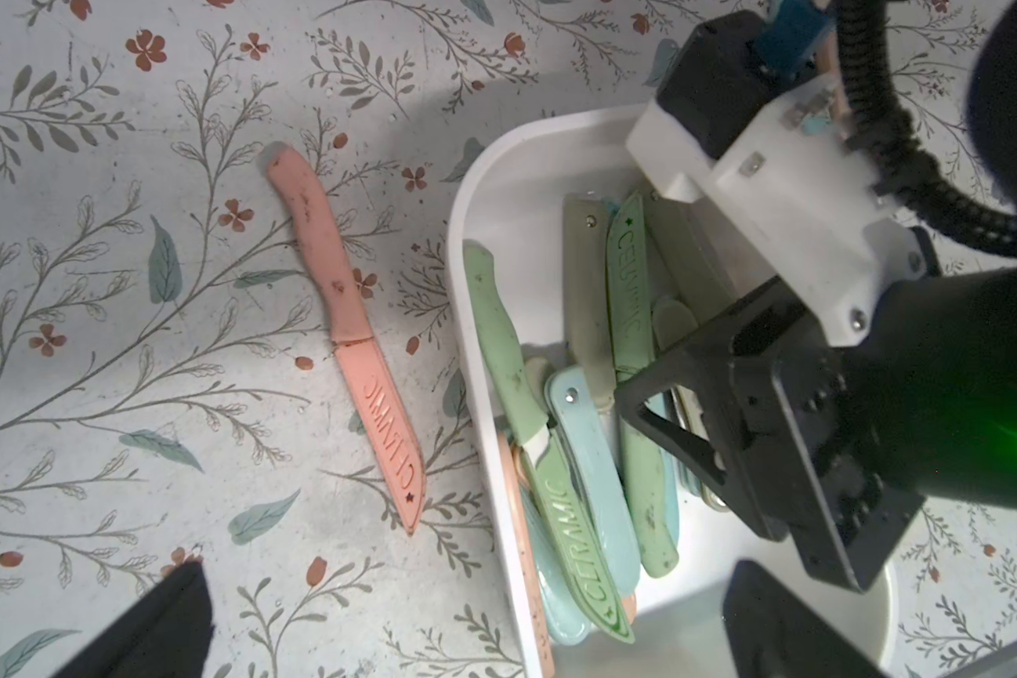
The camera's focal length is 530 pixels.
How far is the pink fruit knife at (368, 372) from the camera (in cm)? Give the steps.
Real size: about 16.6 cm
Edges: (280, 145), (422, 512)
Apparent size = sqrt((422 - 280)^2 + (512 - 145)^2) = 394 px
Distance = focal length * real size / apparent size = 530 * 16.6 / 394 = 22.3 cm
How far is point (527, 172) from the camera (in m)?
0.23
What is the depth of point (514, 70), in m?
0.28
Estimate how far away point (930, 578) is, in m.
0.30
